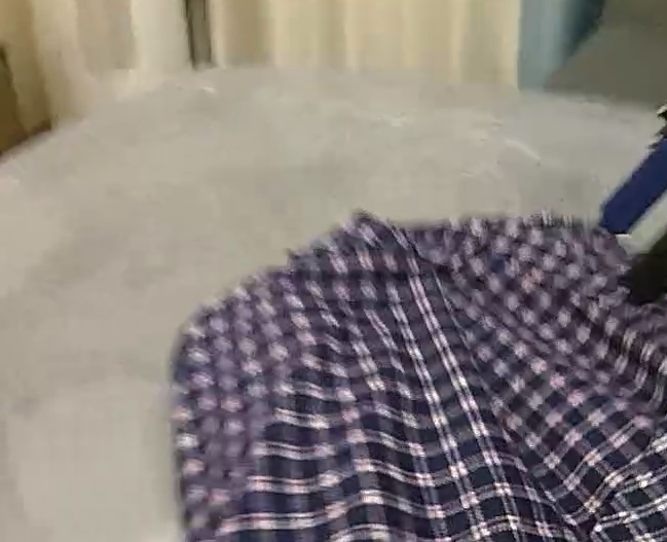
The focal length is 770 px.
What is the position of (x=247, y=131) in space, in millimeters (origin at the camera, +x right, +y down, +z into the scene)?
(-78, -129, 697)

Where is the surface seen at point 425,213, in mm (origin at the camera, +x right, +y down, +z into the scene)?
(62, -40, 525)

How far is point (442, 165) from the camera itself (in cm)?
60.9

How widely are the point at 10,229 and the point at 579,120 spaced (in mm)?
504

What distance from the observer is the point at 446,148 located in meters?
0.642

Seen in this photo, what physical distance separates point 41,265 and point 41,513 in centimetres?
23.5

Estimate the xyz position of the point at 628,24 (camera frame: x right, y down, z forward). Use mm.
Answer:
(540, -494, 1352)

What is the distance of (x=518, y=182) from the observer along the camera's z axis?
0.577m

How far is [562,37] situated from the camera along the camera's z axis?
1.592m

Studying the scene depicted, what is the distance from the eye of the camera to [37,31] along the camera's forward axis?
1877 millimetres

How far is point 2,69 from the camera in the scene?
1.609 meters

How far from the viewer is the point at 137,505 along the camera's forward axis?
1.003ft

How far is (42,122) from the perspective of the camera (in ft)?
6.449

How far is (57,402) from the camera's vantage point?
0.371 m
